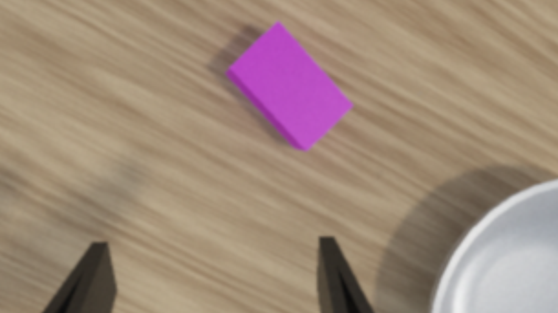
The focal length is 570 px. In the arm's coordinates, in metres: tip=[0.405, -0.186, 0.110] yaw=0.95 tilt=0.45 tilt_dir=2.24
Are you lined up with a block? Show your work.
Block: pixel (288, 88)
Spot straight below the gripper: (196, 197)
Gap right in the picture ≈ 0.038 m
Gap up in the picture ≈ 0.047 m
Picture right, in the arm's axes = (cos(yaw), sin(yaw)) = (cos(0.95), sin(0.95)) = (0.582, 0.813)
Picture up, in the arm's axes = (-sin(yaw), cos(yaw)) = (-0.813, 0.582)
Move = gap right * picture right + gap up * picture up = 0.038 * (0.582, 0.813) + 0.047 * (-0.813, 0.582) = (-0.016, 0.058) m
Target = tip + move = (0.405, -0.186) + (-0.016, 0.058) = (0.389, -0.128) m
Distance to move = sqrt((-0.016)^2 + 0.058^2) = 0.060 m
Lined up (within 0.02 m)? 0.060 >= 0.02, so no
